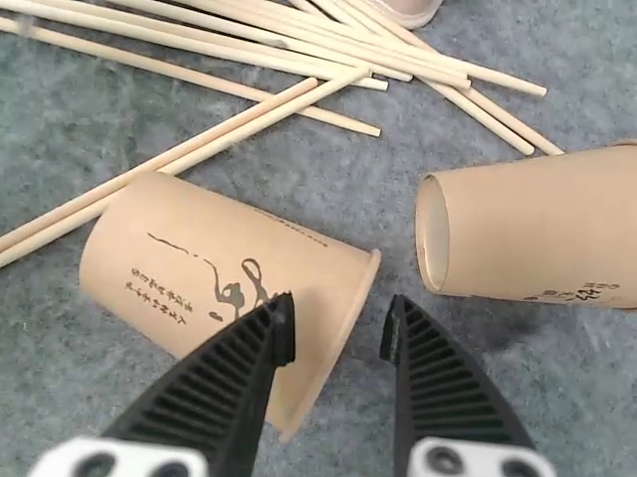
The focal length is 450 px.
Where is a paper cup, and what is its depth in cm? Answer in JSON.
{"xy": [180, 258], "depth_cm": 14.0}
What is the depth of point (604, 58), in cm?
26.6
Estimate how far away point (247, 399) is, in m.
0.092
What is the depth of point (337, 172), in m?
0.220
